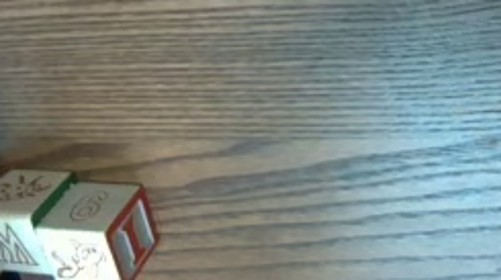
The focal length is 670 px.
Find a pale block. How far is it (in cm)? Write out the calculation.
Pixel: (17, 201)
Edges: (4, 267), (26, 170)
Span in the image = √((26 - 4)² + (267 - 170)²) = 99 px
Physical span ≈ 3.8 cm
Distance = focal length × physical span / span in the image = 670 × 3.8 / 99 = 25.7 cm
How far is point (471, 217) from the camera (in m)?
0.23
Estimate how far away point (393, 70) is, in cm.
21.1
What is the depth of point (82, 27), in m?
0.23
